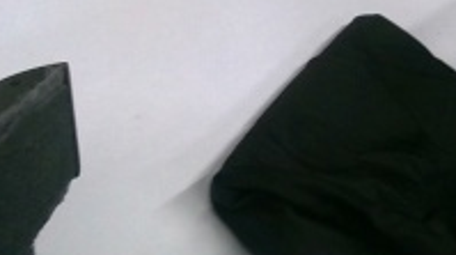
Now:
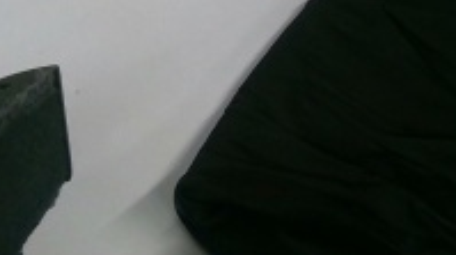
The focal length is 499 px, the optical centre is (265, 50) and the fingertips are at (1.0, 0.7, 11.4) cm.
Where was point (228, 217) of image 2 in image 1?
[251, 200]
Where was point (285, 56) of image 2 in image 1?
[291, 99]
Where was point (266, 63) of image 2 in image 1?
[278, 104]
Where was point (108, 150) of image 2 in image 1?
[158, 157]
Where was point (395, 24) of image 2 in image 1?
[376, 83]
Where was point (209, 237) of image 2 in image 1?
[235, 219]
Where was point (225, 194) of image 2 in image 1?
[254, 180]
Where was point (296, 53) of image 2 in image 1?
[300, 98]
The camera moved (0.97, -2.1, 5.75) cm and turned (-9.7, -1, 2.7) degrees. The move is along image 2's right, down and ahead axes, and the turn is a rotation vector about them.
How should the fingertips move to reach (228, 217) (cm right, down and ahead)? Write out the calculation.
Match in image 1: (251, 200)
Lens distortion: small
Without the rotation = (251, 200) rotated by (9.7, 1, -2.7) degrees = (265, 112)
Parallax in y = 112 − 217 = -105 px
Pixels from centre = 112 − 50 = 62 px
Depth = (focal length × move down − pixels from centre × move ahead) ÷ parallax = (499 × (-2.1) − 62 × 5.75) ÷ (-105) = (-1047.9 − 356.5) ÷ (-105) = -1404.4 ÷ (-105) = 13.4 cm
Right of the camera = (x − centre x) × depth ÷ focal length = (228 − 265) × 13.4 ÷ 499 = -1.0 cm
Down from the camera = (y − centre y) × depth ÷ focal length = (217 − 50) × 13.4 ÷ 499 = 4.5 cm
From the fingertips = (right, down, depth) − fingertips = (-1.0, 4.5, 13.4) − (1.0, 0.7, 11.4) = (-2.0, 3.8, 2.0) cm
Between the fingers? no
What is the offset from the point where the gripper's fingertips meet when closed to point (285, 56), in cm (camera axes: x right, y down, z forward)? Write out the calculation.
Match in image 1: (291, 99)
Lens distortion: small
Without the rotation = (291, 99) rotated by (9.7, 1, -2.7) degrees = (300, 13)
Parallax in y = 13 − 56 = -43 px
Pixels from centre = 13 − 50 = -37 px
Depth = (focal length × move down − pixels from centre × move ahead) ÷ parallax = (499 × (-2.1) − (-37) × 5.75) ÷ (-43) = (-1047.9 − (-212.75)) ÷ (-43) = -835.15 ÷ (-43) = 19.4 cm
Right of the camera = (x − centre x) × depth ÷ focal length = (285 − 265) × 19.4 ÷ 499 = 0.8 cm
Down from the camera = (y − centre y) × depth ÷ focal length = (56 − 50) × 19.4 ÷ 499 = 0.2 cm
From the fingertips = (right, down, depth) − fingertips = (0.8, 0.2, 19.4) − (1.0, 0.7, 11.4) = (-0.2, -0.5, 8.0) cm
Between the fingers? no
